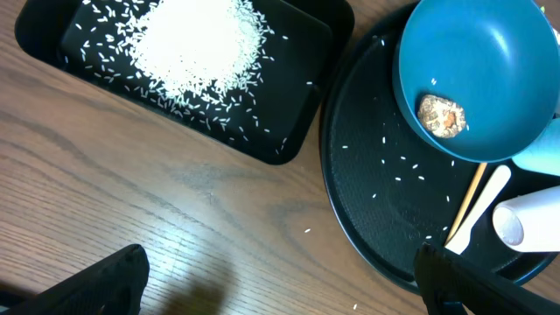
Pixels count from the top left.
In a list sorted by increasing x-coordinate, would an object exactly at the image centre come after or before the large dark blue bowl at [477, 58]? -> Before.
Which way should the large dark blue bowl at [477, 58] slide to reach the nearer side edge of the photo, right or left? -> Right.
